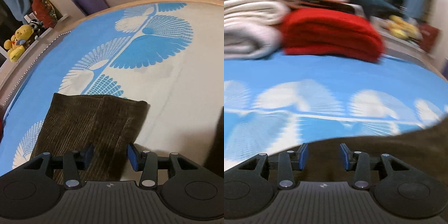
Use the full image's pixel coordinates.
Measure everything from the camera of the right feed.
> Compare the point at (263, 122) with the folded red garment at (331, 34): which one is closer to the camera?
the point at (263, 122)
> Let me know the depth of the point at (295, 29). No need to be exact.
505 mm
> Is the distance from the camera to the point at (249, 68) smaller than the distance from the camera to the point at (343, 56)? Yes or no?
yes
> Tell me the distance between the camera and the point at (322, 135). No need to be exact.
310 mm
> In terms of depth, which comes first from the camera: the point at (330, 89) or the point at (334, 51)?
the point at (330, 89)
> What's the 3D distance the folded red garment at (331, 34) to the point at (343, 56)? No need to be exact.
164 mm
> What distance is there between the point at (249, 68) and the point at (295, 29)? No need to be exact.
289 mm
